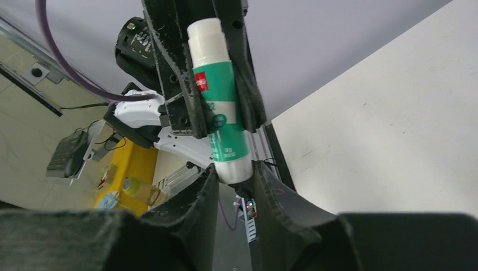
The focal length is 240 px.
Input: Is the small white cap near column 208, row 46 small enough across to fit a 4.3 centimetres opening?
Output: Yes.
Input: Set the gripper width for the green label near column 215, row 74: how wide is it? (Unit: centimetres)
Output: 1.6 centimetres.
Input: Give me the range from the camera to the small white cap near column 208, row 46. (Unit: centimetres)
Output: 11.6 centimetres.
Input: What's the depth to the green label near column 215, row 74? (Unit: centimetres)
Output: 11.7 centimetres.
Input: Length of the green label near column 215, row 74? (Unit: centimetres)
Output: 4.9 centimetres.
